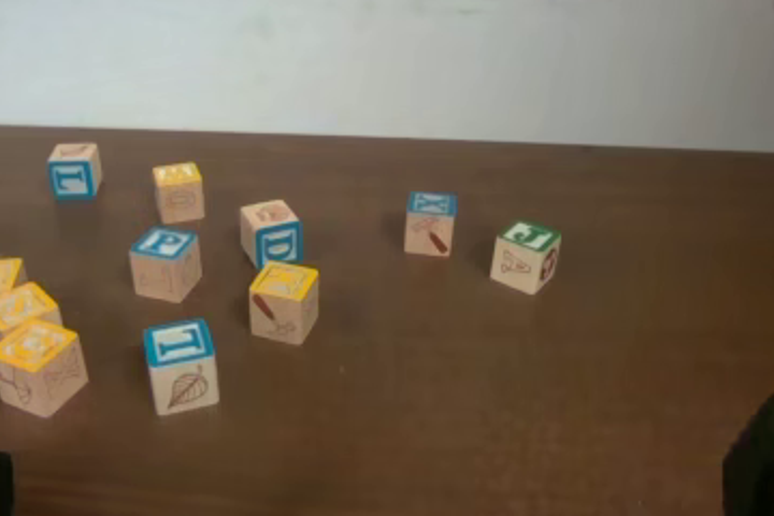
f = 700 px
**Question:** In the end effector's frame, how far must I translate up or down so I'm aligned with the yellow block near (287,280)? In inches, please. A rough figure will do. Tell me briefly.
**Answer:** Move 5 inches down.

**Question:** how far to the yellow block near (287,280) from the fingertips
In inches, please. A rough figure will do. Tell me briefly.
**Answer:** My estimate: 11 inches.

